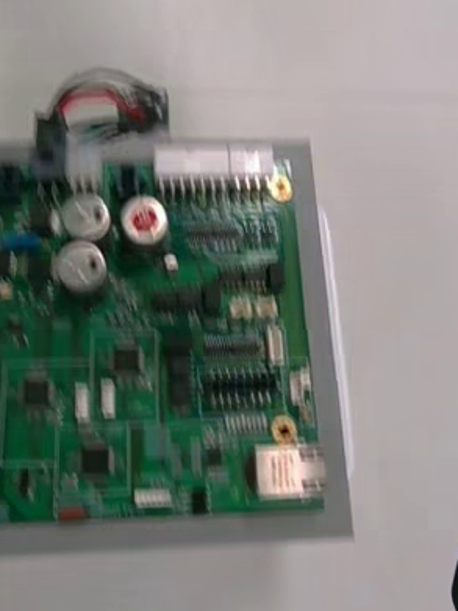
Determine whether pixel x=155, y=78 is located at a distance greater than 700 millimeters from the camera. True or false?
False
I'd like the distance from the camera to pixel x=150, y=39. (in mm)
445 millimeters
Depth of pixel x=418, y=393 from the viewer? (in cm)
39.5 centimeters
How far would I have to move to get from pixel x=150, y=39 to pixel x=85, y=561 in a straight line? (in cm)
35.5 centimeters
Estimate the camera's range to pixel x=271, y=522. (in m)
0.233 meters
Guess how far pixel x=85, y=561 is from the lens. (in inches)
13.9 inches
